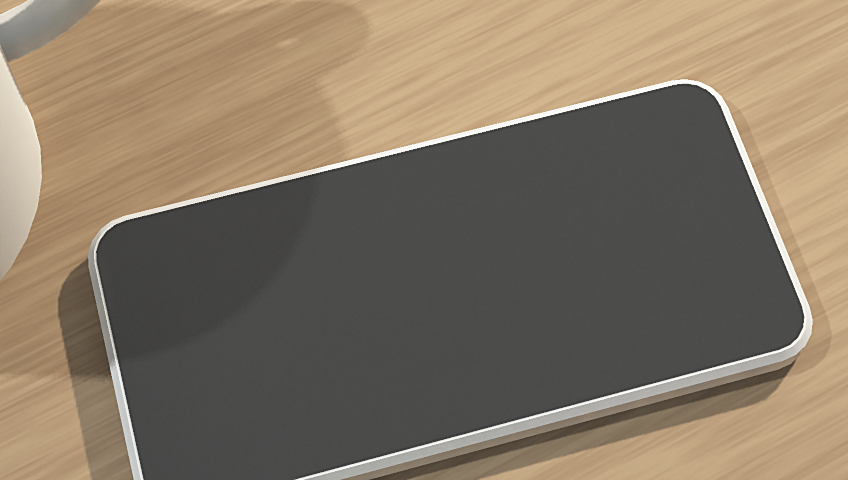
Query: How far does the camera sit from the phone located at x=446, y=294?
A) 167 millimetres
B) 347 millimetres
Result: B
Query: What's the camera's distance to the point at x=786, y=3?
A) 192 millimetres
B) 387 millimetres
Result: B
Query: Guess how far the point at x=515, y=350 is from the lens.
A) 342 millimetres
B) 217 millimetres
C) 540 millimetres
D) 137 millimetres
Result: A
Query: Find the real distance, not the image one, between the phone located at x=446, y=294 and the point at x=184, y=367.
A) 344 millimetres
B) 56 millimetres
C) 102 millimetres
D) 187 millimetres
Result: B
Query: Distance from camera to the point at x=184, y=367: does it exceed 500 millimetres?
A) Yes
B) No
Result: B
